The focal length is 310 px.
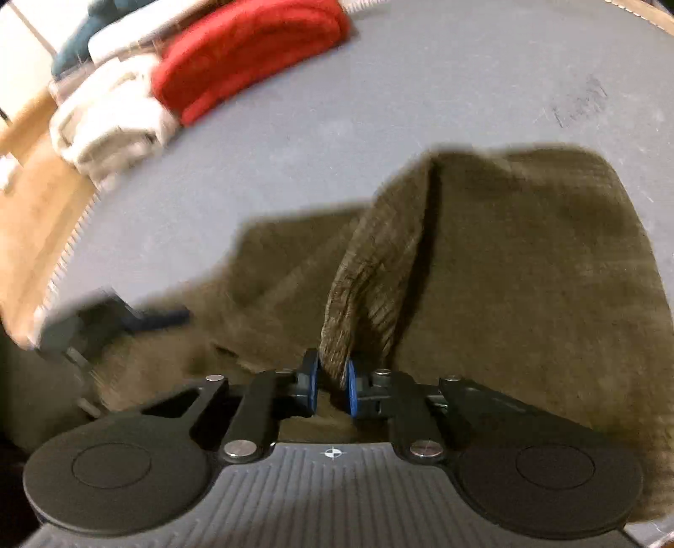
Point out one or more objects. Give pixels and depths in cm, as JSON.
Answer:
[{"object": "olive-brown corduroy pants", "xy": [505, 261], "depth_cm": 18.3}]

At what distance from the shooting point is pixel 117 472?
0.141ft

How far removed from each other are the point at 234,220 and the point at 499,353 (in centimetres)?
39.2

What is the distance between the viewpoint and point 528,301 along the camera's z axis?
0.554ft

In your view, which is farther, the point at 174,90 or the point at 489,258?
the point at 174,90

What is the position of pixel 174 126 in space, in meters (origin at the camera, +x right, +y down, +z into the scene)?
(-0.541, -0.530, 0.844)

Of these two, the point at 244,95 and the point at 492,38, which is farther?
the point at 244,95

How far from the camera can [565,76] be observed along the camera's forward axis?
292mm

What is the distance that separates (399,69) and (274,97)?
334 mm

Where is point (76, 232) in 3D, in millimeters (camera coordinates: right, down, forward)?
(-1060, -221, 937)

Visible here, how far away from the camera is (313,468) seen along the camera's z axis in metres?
0.053

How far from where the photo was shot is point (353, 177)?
1.211 ft

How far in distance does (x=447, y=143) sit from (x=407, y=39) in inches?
17.79

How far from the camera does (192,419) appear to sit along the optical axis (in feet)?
0.215

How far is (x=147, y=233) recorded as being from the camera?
0.586 m

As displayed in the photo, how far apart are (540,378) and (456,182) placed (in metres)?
0.144

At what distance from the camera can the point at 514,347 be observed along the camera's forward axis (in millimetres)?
162

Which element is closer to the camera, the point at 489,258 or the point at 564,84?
the point at 489,258
